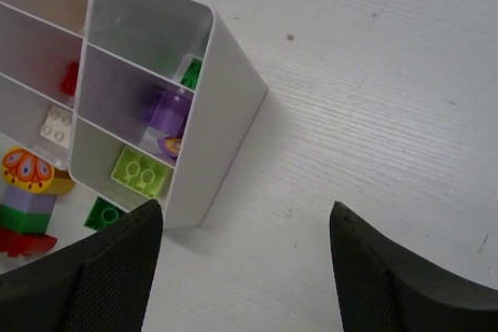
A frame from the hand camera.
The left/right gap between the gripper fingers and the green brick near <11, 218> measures 9.0 in to the left.
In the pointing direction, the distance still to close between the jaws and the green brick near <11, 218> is 4.9 in.
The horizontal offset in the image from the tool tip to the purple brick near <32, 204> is 8.2 in to the left.
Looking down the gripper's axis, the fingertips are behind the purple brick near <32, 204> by 5.3 in.
